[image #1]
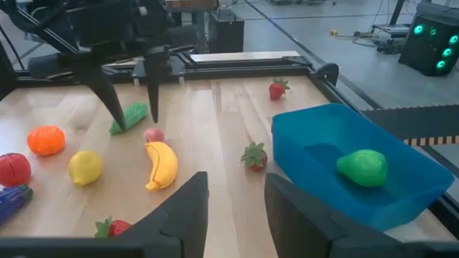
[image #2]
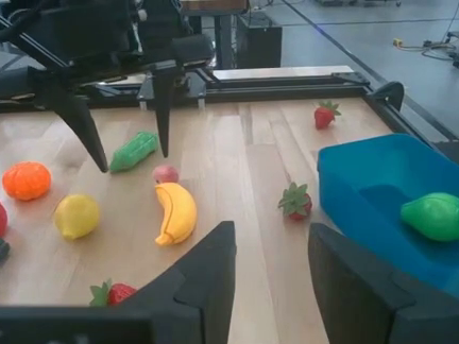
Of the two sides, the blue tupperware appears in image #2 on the right.
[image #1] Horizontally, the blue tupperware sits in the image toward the right.
